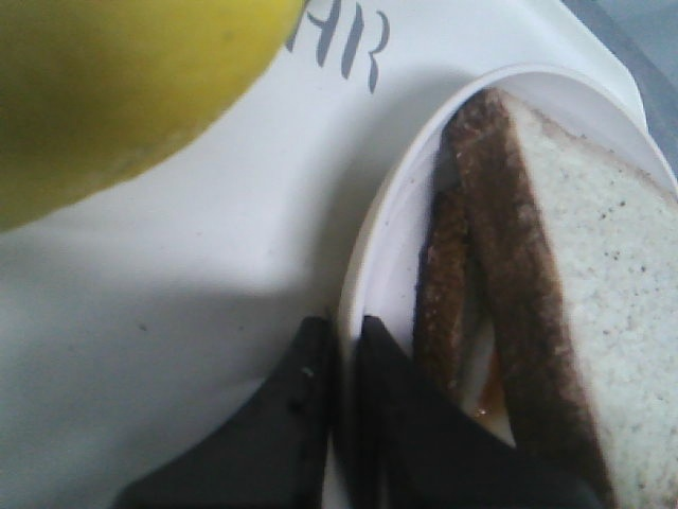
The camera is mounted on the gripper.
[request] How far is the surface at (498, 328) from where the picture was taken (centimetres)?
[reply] Around 13.8 cm.
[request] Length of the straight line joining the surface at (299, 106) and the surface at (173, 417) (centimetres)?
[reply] That's roughly 8.8 cm.
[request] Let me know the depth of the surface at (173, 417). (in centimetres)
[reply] 11.3 cm or so.
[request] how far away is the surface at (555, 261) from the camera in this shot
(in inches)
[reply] I'd say 5.4 in.
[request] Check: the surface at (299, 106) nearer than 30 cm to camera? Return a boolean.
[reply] true
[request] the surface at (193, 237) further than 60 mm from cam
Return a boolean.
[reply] true
